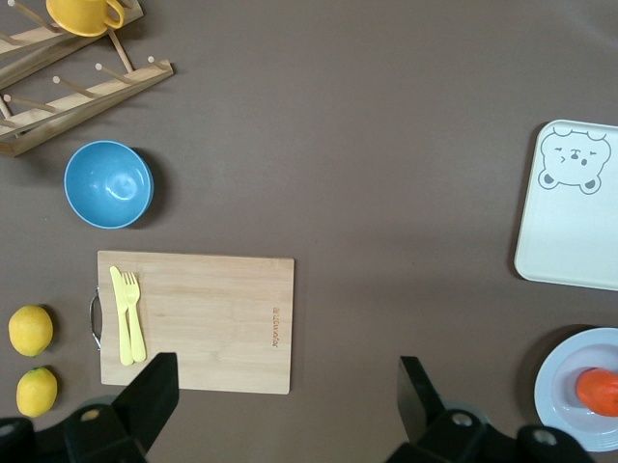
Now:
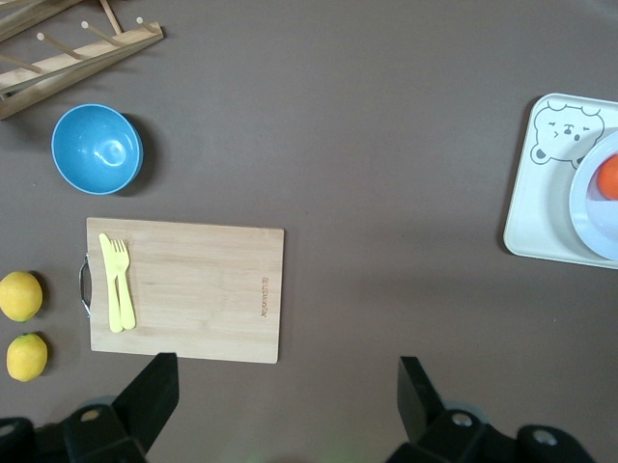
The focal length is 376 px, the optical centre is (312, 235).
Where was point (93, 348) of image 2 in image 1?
[103, 381]
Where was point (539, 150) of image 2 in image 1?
[547, 176]
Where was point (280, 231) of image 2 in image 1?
[290, 260]
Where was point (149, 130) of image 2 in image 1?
[159, 164]
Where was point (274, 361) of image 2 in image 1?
[286, 392]
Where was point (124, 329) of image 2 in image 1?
[134, 361]
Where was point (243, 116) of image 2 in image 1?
[252, 148]
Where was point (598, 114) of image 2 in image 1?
[604, 139]
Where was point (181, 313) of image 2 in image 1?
[191, 345]
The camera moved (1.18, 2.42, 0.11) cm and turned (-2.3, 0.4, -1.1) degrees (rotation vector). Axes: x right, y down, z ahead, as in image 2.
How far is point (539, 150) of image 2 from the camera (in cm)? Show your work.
In image 1: (547, 176)
Lens distortion: small
With the camera's turn undone = (547, 176) rotated by (2.3, -0.4, 1.1) degrees = (546, 165)
Parallax in y = 165 − 150 = 15 px
Pixels from centre = 165 − 235 = -70 px
Depth = (focal length × move down − pixels from centre × move ahead) ÷ parallax = (376 × 2.42 − (-70) × 0.11) ÷ 15 = (909.92 − (-7.7)) ÷ 15 = 917.62 ÷ 15 = 61.2 cm
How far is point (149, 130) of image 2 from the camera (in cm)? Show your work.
In image 1: (159, 164)
Lens distortion: small
With the camera's turn undone = (159, 164) rotated by (2.3, -0.4, 1.1) degrees = (156, 145)
Parallax in y = 145 − 130 = 15 px
Pixels from centre = 145 − 235 = -90 px
Depth = (focal length × move down − pixels from centre × move ahead) ÷ parallax = (376 × 2.42 − (-90) × 0.11) ÷ 15 = (909.92 − (-9.9)) ÷ 15 = 919.82 ÷ 15 = 61.3 cm
